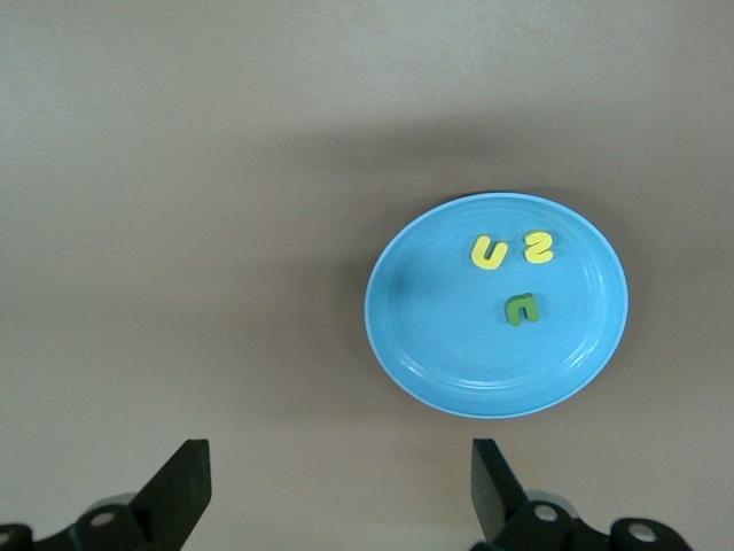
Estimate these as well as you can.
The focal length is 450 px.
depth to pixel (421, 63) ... 297 millimeters
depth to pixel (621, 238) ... 330 millimeters
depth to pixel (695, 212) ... 316 millimeters
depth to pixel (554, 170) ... 316 millimeters
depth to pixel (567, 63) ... 288 millimeters
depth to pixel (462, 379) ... 385 millimeters
